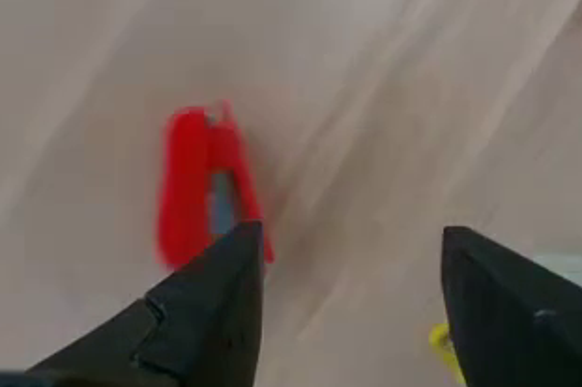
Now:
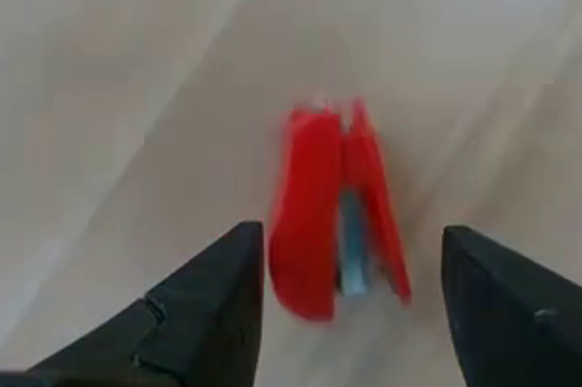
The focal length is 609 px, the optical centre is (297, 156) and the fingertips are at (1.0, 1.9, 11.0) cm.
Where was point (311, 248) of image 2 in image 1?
[190, 225]
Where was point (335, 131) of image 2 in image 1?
[204, 125]
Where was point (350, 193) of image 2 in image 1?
[219, 177]
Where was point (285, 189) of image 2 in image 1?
[166, 178]
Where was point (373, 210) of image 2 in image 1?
[239, 191]
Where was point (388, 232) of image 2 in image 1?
[252, 210]
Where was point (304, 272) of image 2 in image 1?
[185, 244]
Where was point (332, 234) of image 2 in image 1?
[205, 213]
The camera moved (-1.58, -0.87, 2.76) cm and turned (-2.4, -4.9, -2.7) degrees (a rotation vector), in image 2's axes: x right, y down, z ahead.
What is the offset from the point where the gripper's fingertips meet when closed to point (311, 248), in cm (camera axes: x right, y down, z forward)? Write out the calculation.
Same point in image 1: (190, 225)
Lens distortion: small
With the camera's turn undone = (190, 225) rotated by (2.4, 4.9, 2.7) degrees = (241, 195)
Parallax in x = 241 - 311 = -70 px
Pixels from centre = 241 - 297 = -56 px
Depth = (focal length × move right - pixels from centre × move ahead) / parallax = (609 × (-1.58) - (-56) × 2.76) / (-70) = (-962.22 - (-154.56)) / (-70) = -807.66 / (-70) = 11.5 cm
Right of the camera = (x - centre x) × depth / focal length = (311 - 297) × 11.5 / 609 = 0.3 cm
Down from the camera = (y - centre y) × depth / focal length = (248 - 156) × 11.5 / 609 = 1.7 cm
From the fingertips = (right, down, depth) - fingertips = (0.3, 1.7, 11.5) - (1.0, 1.9, 11.0) = (-0.7, -0.2, 0.5) cm
Is that point where the fingertips would close? maybe
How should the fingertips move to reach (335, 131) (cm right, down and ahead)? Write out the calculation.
Same point in image 1: (204, 125)
Lens distortion: small
With the camera's turn undone = (204, 125) rotated by (2.4, 4.9, 2.7) degrees = (259, 97)
Parallax in x = 259 - 335 = -76 px
Pixels from centre = 259 - 297 = -38 px
Depth = (focal length × move right - pixels from centre × move ahead) / parallax = (609 × (-1.58) - (-38) × 2.76) / (-76) = (-962.22 - (-104.88)) / (-76) = -857.34 / (-76) = 11.3 cm
Right of the camera = (x - centre x) × depth / focal length = (335 - 297) × 11.3 / 609 = 0.7 cm
Down from the camera = (y - centre y) × depth / focal length = (131 - 156) × 11.3 / 609 = -0.5 cm
From the fingertips = (right, down, depth) - fingertips = (0.7, -0.5, 11.3) - (1.0, 1.9, 11.0) = (-0.3, -2.4, 0.3) cm
Is that point where the fingertips would close? no
